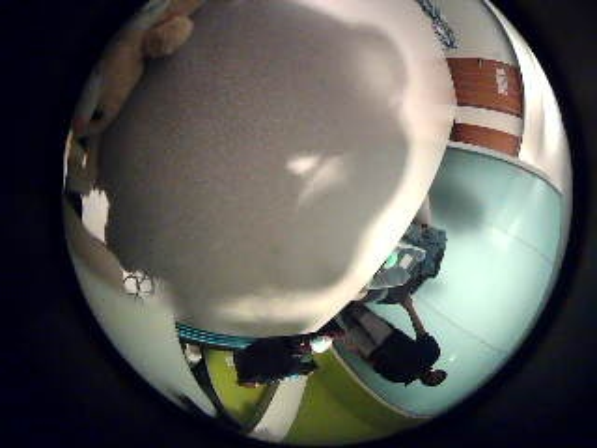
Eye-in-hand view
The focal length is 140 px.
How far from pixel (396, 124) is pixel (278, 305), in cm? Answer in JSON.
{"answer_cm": 25.9}
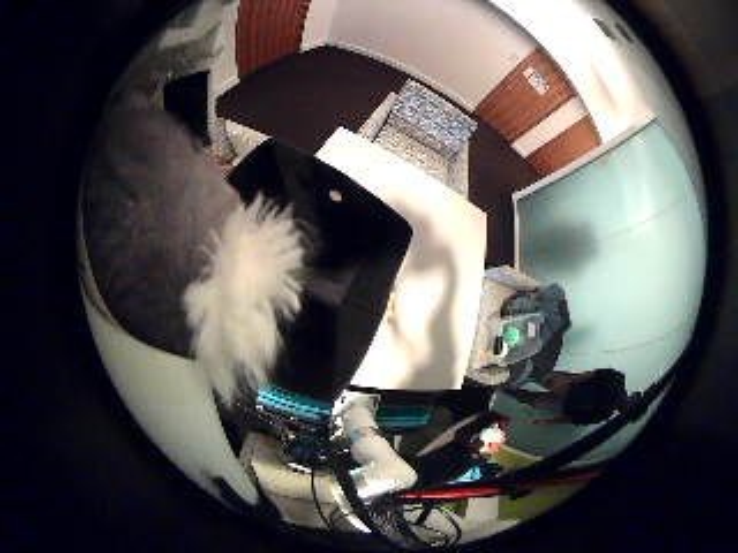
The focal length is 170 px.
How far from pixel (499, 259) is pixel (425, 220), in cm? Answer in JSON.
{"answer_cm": 185.3}
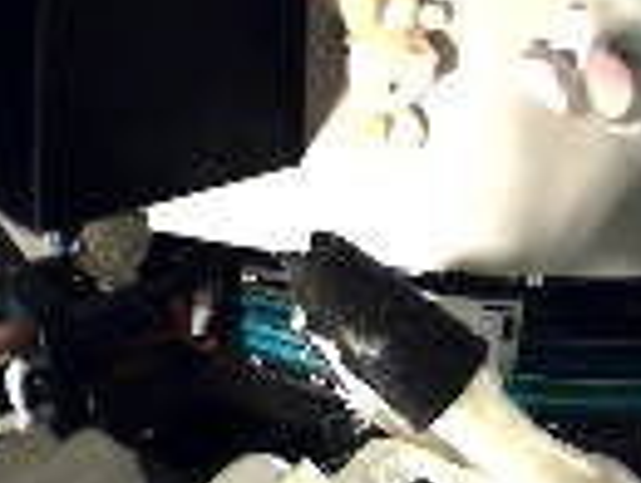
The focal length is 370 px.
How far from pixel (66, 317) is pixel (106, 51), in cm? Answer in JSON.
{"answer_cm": 81.4}
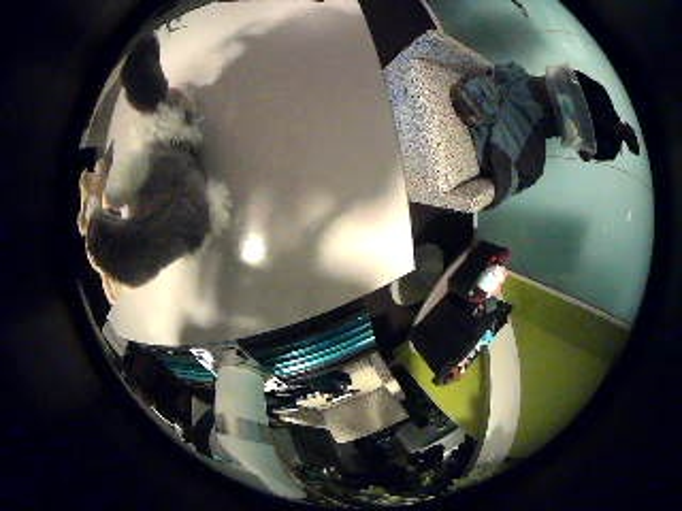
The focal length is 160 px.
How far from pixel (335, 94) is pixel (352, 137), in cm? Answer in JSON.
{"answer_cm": 5.1}
